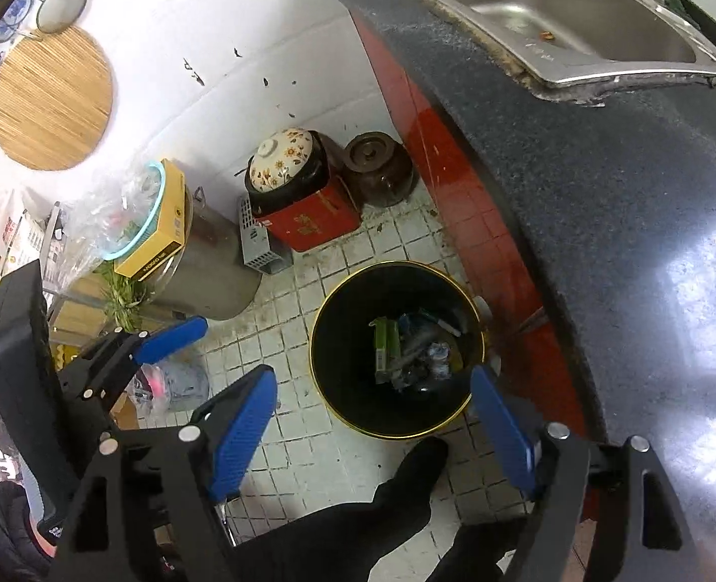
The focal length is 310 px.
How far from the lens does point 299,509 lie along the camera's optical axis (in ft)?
2.841

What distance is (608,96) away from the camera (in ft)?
0.402

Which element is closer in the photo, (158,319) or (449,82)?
(449,82)

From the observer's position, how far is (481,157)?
0.145 m

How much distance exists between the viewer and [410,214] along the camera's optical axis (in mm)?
997

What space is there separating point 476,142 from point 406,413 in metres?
0.448

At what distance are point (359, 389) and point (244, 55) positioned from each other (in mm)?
834

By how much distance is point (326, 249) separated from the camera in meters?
1.069

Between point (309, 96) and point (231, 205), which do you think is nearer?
point (309, 96)

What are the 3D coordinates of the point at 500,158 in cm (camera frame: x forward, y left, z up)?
(14.0, -7.4, 7.0)

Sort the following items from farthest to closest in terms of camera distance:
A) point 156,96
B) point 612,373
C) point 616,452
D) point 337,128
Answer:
point 337,128, point 156,96, point 612,373, point 616,452

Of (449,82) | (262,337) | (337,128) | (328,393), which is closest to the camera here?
(449,82)

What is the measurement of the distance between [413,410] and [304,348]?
56.2 centimetres

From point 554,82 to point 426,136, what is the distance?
14.84 inches

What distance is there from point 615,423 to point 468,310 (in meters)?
0.316

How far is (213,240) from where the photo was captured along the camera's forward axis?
2.921 feet

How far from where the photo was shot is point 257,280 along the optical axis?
111.2 cm

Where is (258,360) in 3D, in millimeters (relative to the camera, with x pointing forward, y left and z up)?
(1054, 360, -249)

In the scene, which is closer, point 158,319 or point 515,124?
point 515,124

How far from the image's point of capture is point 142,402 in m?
0.945

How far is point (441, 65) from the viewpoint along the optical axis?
170 mm

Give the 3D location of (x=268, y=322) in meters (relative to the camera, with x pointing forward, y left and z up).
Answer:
(1.073, 0.319, -0.114)

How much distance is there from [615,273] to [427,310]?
499 mm
